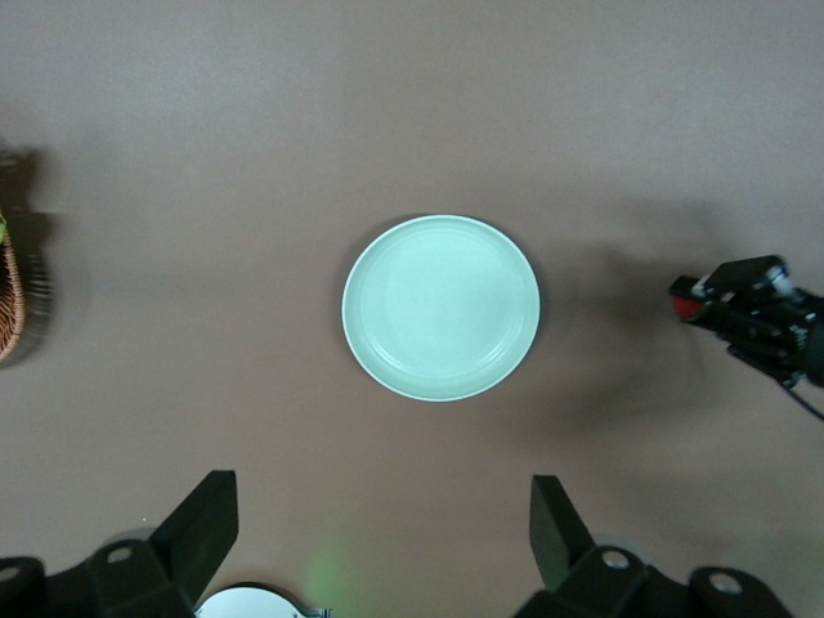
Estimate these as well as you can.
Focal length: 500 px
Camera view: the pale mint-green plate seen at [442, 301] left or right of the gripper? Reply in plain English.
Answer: Easy: right.
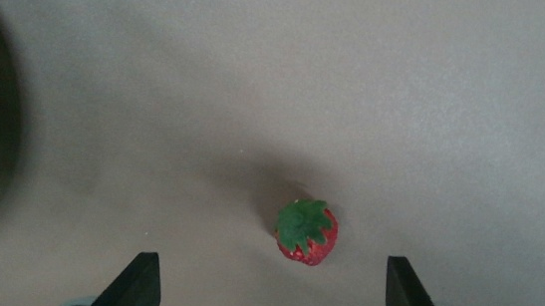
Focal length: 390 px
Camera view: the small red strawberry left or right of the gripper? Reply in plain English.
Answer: Easy: right.
